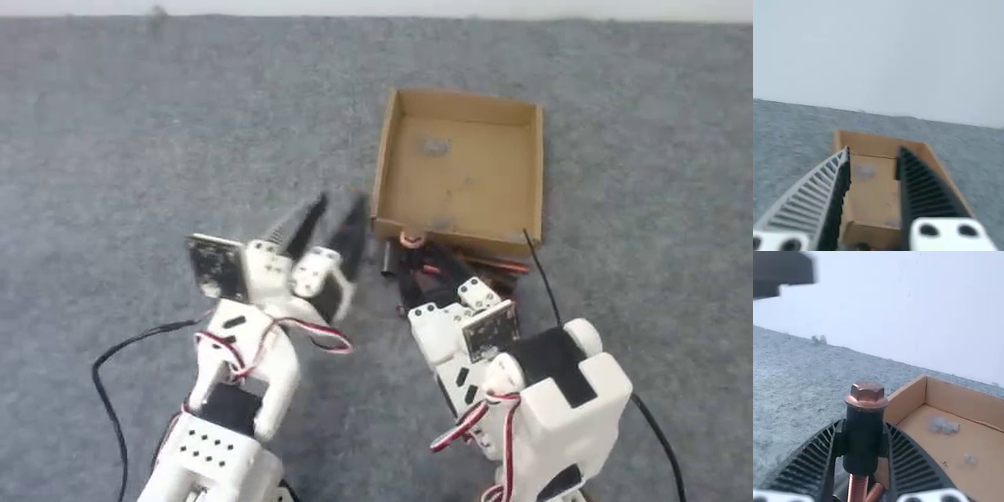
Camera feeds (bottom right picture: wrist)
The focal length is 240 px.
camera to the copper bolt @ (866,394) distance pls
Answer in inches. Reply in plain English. 4.1 in from the camera.
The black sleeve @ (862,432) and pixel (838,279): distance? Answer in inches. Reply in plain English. I get 16.5 in.
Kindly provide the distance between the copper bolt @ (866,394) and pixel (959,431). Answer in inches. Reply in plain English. roughly 7.7 in
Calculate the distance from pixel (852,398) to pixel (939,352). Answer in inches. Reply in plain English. Best guess: 13.4 in.
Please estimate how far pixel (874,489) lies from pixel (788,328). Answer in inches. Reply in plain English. It's about 18.7 in.
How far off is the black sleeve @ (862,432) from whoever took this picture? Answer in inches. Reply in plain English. Around 4.2 in.
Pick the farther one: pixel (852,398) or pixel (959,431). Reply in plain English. Pixel (959,431), it's more distant.
